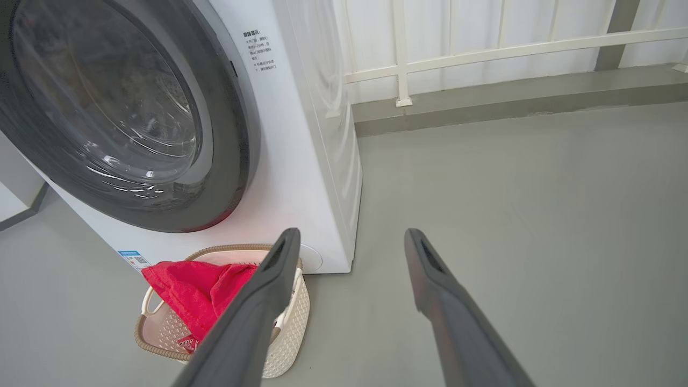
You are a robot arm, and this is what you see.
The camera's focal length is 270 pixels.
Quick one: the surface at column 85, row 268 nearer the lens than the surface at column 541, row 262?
no

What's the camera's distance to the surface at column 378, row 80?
1251mm

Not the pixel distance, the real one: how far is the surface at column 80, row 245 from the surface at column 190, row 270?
838mm

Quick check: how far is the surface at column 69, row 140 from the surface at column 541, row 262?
948mm

